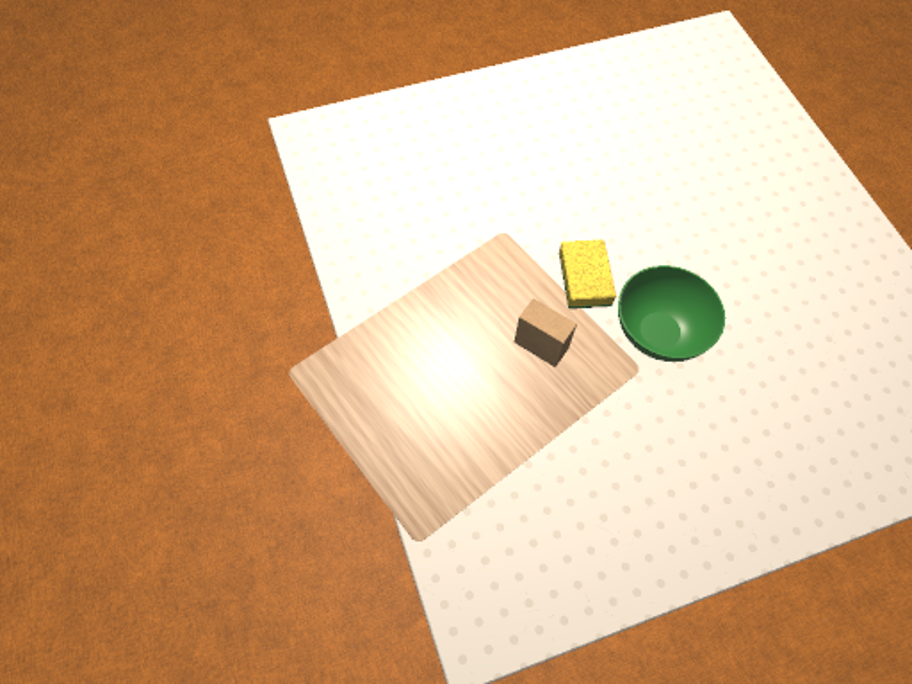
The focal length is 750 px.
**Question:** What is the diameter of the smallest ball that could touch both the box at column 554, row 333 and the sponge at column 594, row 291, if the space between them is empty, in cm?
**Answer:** 6.2

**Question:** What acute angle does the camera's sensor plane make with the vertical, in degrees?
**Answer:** 62

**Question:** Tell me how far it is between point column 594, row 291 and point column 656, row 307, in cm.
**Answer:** 10.5

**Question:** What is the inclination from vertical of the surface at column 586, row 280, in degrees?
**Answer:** 90

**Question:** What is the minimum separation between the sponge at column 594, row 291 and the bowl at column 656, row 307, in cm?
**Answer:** 1.4

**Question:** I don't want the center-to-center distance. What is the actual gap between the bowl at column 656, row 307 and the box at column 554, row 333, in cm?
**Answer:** 6.9

